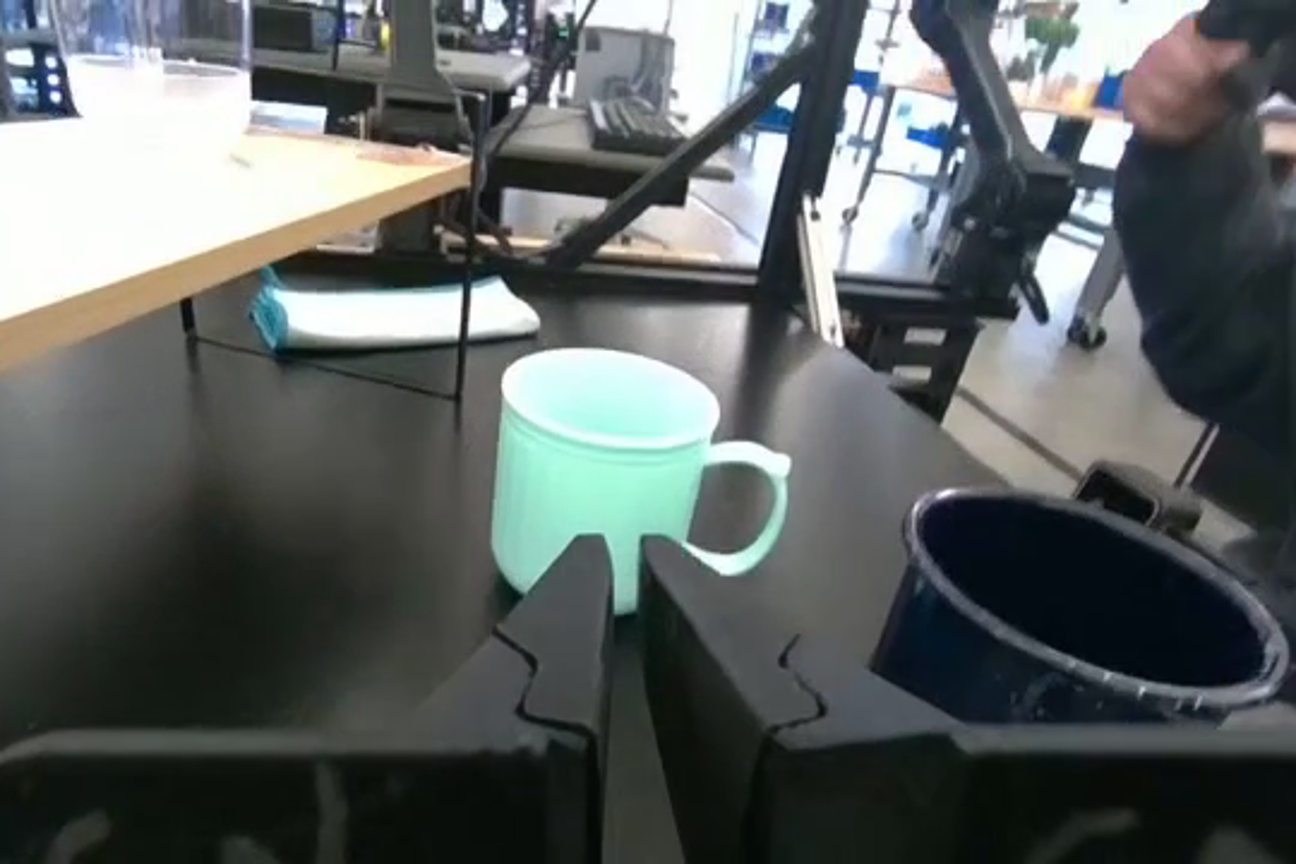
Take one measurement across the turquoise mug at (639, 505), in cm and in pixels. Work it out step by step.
Real span ≈ 10.7 cm
Opposite edges: (630, 613), (652, 357)
Apparent span = √((652 − 630)² + (613 − 357)²) = 257 px
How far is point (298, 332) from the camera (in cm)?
51.9
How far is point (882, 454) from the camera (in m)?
0.485
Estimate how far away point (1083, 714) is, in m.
0.191
